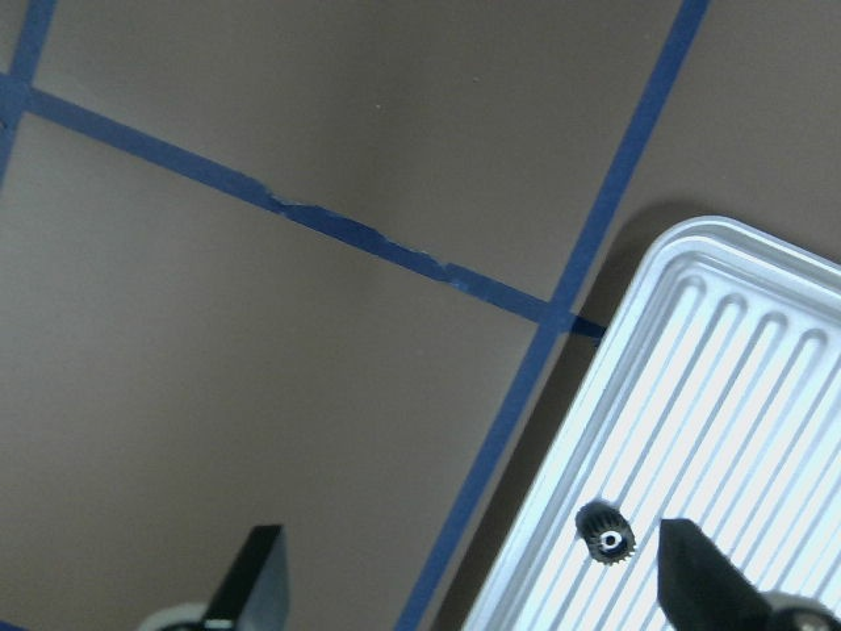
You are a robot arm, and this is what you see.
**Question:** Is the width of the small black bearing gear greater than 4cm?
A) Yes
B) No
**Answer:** B) No

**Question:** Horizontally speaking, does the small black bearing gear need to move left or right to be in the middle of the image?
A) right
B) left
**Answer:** B) left

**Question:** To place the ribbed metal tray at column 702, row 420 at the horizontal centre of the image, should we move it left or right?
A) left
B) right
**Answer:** A) left

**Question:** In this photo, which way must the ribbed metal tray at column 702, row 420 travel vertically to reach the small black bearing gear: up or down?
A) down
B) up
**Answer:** A) down

